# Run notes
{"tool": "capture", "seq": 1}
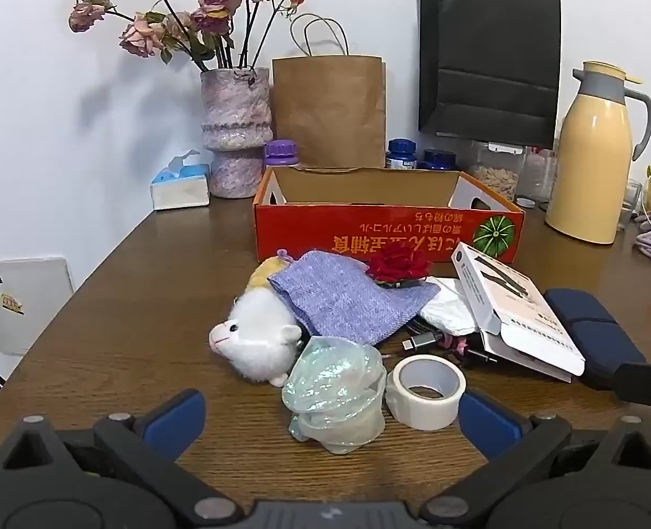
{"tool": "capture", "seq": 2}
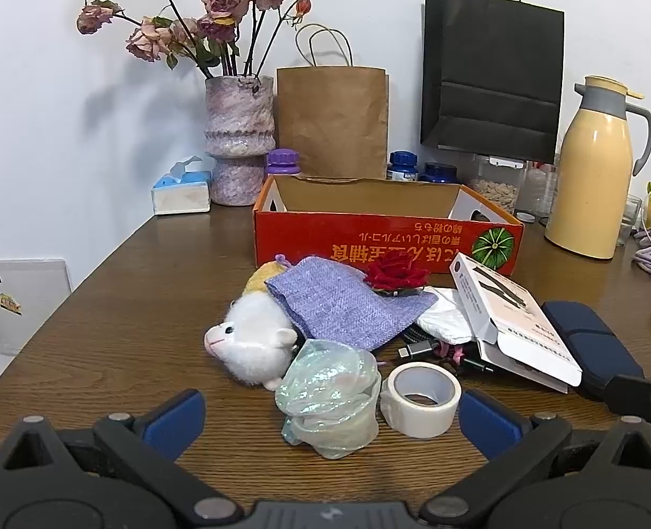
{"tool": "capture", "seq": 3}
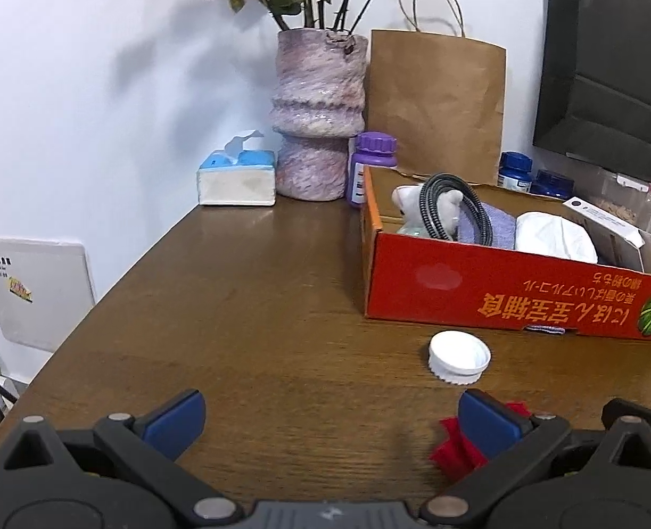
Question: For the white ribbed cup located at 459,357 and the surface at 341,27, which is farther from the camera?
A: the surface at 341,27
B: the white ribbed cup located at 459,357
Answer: A

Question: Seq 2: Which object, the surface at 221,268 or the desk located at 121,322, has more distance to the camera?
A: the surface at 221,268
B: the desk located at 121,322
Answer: A

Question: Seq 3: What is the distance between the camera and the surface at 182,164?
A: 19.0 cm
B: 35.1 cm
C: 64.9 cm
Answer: C

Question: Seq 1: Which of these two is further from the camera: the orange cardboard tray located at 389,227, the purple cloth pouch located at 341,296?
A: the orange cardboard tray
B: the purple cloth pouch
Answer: A

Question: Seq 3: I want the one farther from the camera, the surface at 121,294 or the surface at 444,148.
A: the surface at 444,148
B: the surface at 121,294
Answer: A

